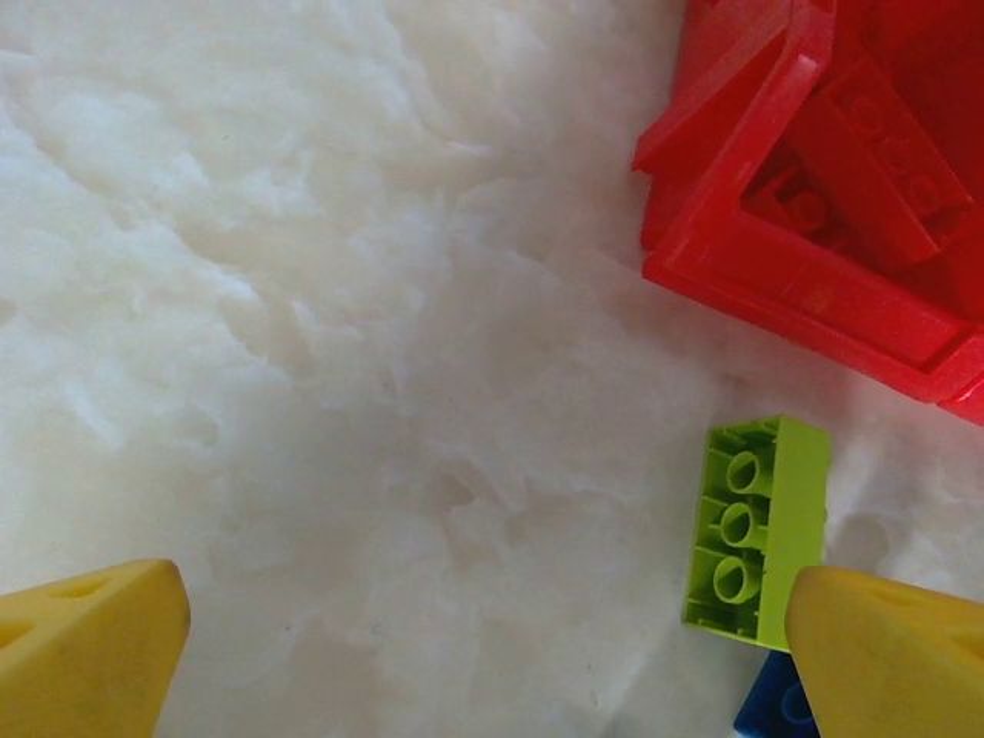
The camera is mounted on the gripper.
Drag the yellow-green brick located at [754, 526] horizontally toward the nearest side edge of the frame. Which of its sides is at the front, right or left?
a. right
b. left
a.
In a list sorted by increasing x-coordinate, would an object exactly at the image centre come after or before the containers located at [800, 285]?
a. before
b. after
a.
